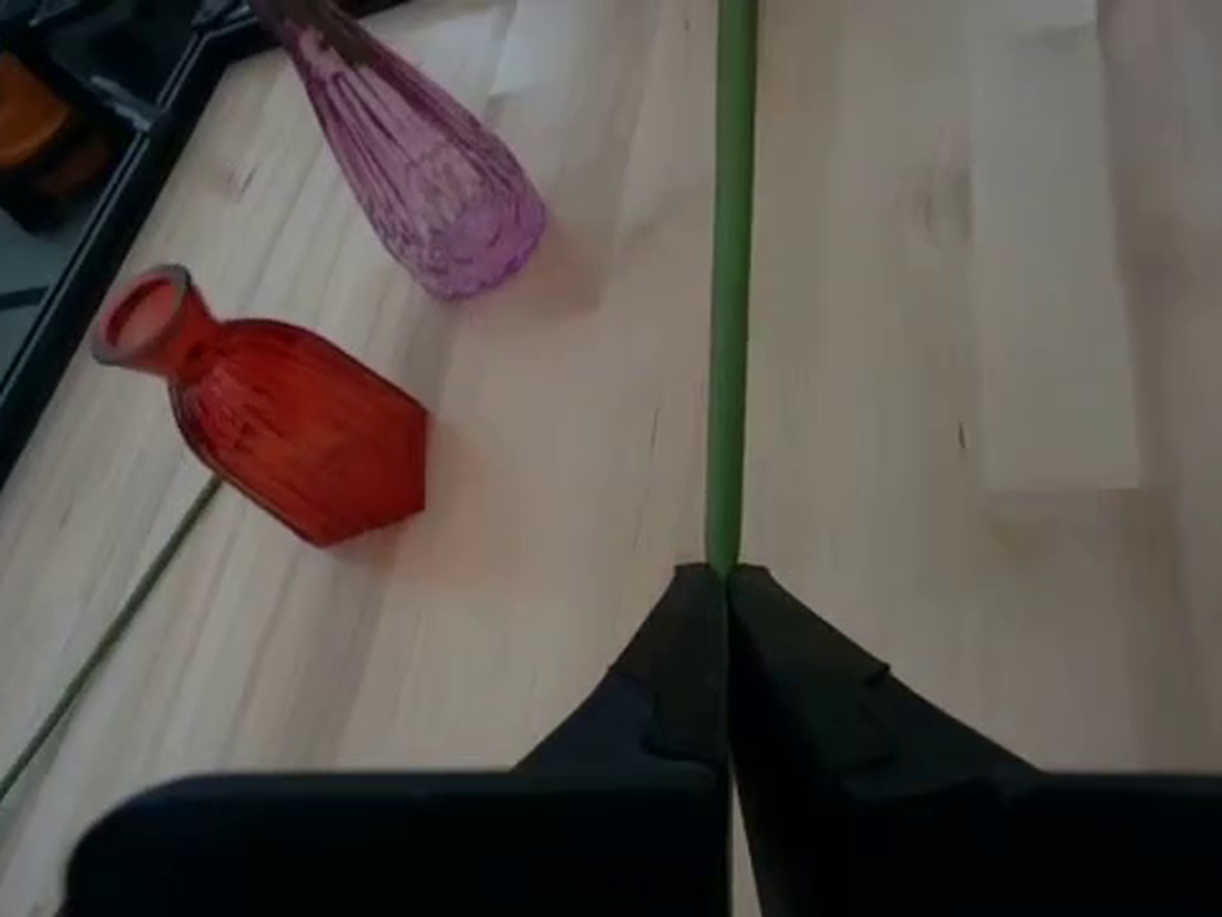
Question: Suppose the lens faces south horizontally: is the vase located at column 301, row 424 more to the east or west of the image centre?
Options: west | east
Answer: east

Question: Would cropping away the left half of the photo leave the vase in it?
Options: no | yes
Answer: no

